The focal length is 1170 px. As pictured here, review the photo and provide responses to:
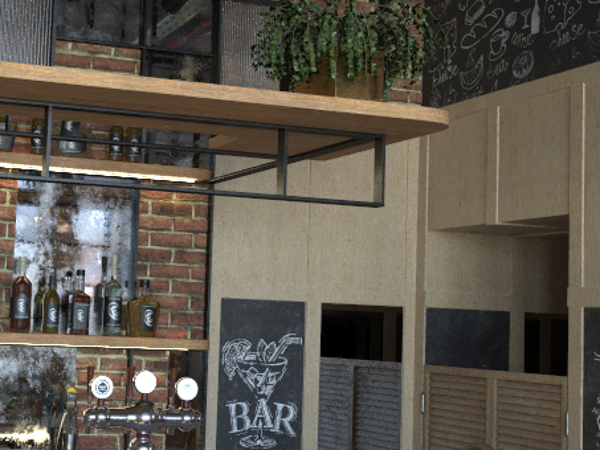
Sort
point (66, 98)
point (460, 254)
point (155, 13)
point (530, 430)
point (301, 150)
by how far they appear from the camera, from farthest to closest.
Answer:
point (460, 254)
point (155, 13)
point (530, 430)
point (301, 150)
point (66, 98)

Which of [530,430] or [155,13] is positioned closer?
[530,430]

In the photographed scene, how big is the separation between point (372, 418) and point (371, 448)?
126 mm

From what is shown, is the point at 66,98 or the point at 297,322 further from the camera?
the point at 297,322

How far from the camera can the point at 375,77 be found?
3397mm

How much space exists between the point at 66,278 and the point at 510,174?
1.82 metres

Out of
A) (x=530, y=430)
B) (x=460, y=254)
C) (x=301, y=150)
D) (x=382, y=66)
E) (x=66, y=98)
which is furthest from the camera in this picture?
(x=460, y=254)

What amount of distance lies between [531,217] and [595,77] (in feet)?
1.97

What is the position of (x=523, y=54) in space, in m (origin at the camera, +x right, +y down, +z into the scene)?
(0.87, -0.68, 4.80)

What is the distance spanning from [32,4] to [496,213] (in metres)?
2.31

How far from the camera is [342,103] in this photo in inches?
130

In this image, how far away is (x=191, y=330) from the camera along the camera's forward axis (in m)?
4.89

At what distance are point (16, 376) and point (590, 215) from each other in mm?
2246

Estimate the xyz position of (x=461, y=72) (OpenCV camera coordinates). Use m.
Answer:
(0.68, -0.66, 5.18)

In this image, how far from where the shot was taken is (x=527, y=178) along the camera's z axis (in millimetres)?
4702

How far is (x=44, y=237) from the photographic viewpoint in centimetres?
464

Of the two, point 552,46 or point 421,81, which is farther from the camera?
point 421,81

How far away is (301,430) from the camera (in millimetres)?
5079

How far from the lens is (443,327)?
5.33 m

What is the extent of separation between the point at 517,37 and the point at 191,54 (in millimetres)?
1325

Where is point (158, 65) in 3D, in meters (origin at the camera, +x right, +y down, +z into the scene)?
(-0.60, -0.68, 4.90)

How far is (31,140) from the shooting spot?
456 cm

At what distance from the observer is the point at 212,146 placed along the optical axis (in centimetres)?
402
